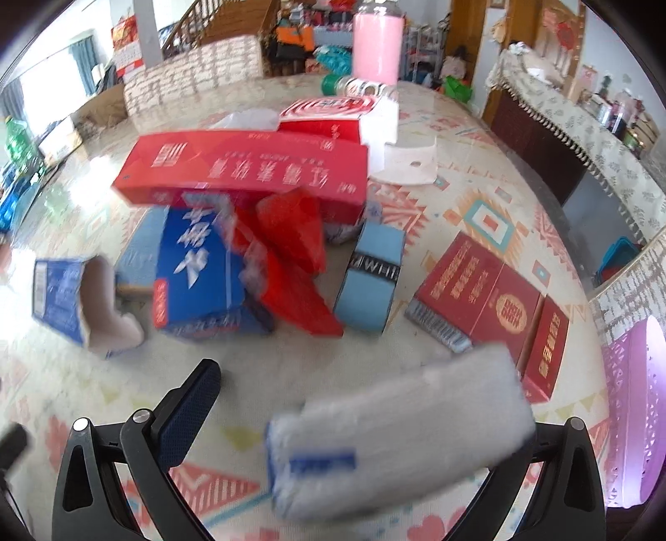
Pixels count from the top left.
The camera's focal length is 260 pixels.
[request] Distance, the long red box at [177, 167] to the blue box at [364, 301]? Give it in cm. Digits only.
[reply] 11.2
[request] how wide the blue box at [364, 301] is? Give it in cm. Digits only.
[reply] 2.5
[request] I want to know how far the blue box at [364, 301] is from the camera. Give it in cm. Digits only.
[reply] 11.5
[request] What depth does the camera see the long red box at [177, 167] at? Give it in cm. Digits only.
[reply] 9.9
